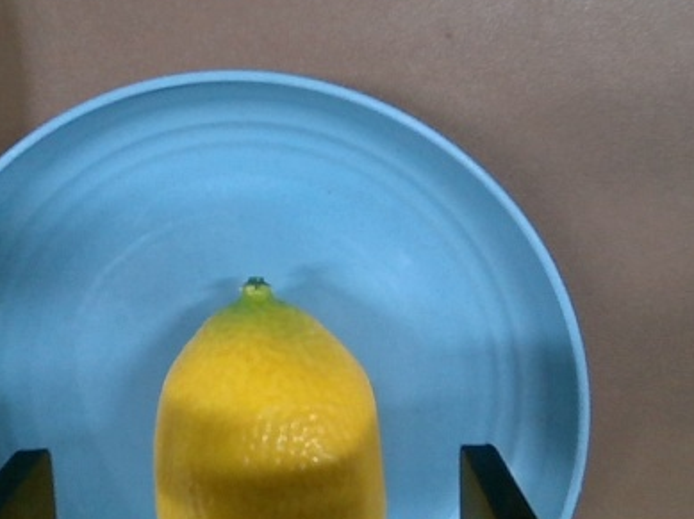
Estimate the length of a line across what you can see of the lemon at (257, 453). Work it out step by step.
Actual size ~ 5.5 cm
Edges: (154, 453), (380, 453)
Size in pixels = 380 - 154 = 226 px
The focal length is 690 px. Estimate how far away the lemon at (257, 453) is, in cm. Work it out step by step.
Depth = focal length * actual size / size in pixels = 690 * 5.5 / 226 = 16.8 cm
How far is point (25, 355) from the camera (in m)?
0.209
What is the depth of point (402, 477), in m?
0.210
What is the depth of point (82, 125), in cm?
18.6
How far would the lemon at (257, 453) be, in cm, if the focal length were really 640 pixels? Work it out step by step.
Depth = focal length * actual size / size in pixels = 640 * 5.5 / 226 = 15.6 cm
